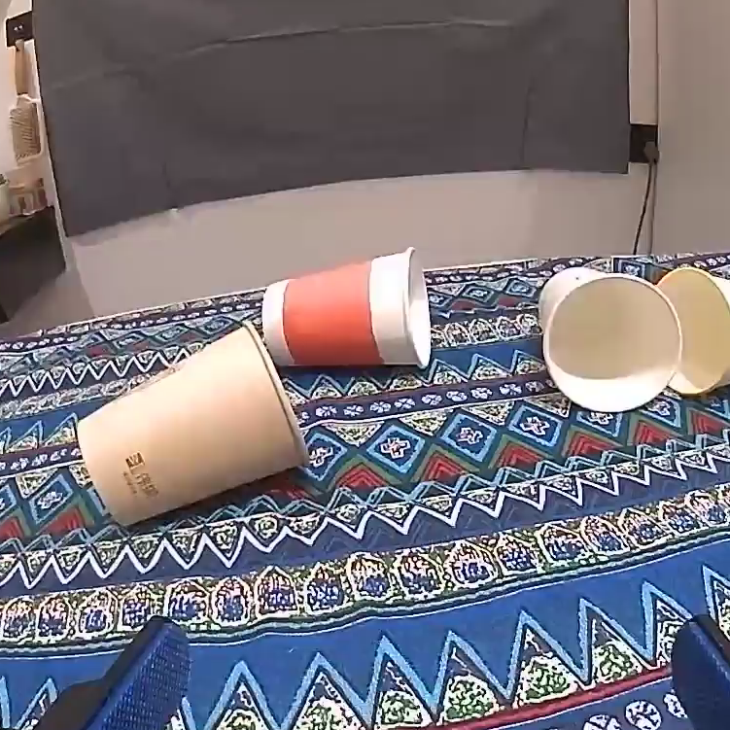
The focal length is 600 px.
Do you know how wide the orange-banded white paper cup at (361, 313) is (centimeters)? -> 5.7 centimeters.
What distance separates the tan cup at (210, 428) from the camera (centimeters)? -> 22.1 centimeters.
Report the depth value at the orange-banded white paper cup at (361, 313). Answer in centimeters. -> 32.0 centimeters.
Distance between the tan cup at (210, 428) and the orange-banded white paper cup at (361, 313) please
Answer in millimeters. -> 128 millimeters.
